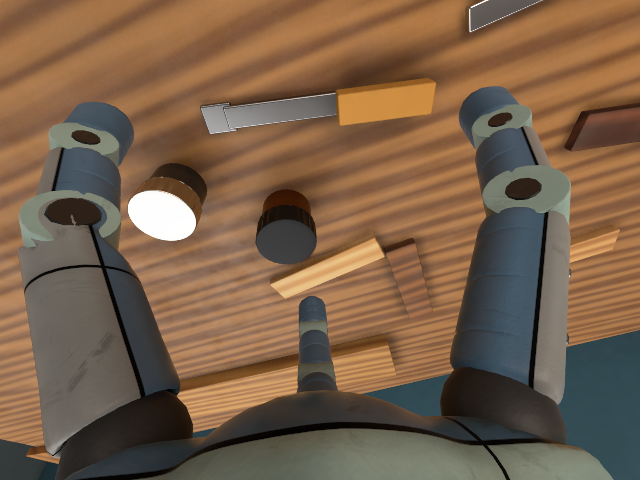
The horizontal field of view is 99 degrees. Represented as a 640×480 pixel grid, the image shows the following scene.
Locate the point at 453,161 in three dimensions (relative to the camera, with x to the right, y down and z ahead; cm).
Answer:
(16.2, -9.5, 33.5)

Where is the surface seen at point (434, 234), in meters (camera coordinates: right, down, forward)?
(0.171, -0.008, 0.412)

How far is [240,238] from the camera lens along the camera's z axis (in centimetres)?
38.6

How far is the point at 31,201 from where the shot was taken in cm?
6.0

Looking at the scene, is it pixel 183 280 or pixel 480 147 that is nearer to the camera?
pixel 480 147

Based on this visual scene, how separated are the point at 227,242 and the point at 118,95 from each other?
0.199 metres

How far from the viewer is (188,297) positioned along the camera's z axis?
459 mm

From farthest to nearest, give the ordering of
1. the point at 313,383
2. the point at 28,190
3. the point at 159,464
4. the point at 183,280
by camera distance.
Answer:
the point at 183,280, the point at 28,190, the point at 313,383, the point at 159,464

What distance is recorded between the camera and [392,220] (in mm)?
387

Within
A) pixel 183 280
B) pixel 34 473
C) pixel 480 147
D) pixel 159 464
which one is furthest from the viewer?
pixel 34 473

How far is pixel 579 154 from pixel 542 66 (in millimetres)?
139

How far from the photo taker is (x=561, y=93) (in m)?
0.293

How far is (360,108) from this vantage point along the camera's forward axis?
0.843 feet

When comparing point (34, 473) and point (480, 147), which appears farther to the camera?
point (34, 473)

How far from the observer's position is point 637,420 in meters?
1.187

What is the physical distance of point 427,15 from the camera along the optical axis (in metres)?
0.240

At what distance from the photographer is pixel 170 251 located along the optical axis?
39.1cm

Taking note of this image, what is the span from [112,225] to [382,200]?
12.96 inches

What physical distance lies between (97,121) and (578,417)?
1906 mm

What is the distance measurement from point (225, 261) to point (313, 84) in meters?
0.269

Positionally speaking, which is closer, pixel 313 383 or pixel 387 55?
pixel 313 383

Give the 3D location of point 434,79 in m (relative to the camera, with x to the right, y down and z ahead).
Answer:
(0.113, -0.159, 0.274)

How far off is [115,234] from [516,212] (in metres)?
0.095
